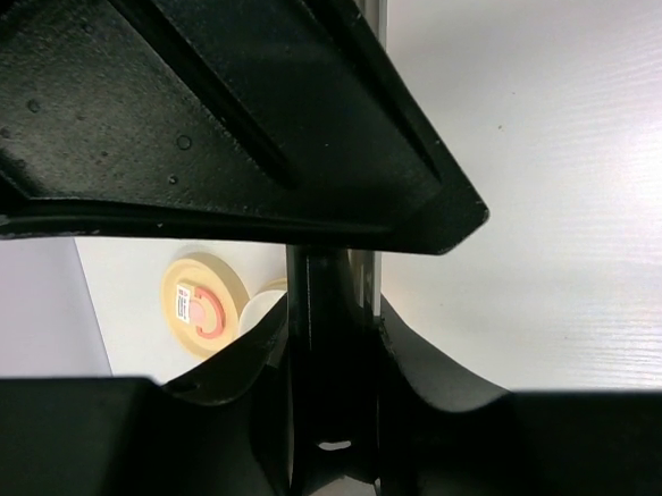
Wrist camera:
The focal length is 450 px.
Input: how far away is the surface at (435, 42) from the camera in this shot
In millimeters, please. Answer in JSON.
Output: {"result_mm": 284}
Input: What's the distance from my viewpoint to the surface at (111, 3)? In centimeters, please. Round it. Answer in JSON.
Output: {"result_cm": 6}
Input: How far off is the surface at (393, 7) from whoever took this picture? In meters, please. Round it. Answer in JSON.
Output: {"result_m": 0.29}
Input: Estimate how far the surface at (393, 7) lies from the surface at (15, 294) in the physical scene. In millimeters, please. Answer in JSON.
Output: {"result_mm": 549}
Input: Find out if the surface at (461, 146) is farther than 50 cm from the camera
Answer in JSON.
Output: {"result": false}
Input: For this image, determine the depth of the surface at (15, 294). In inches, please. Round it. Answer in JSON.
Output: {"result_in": 22}
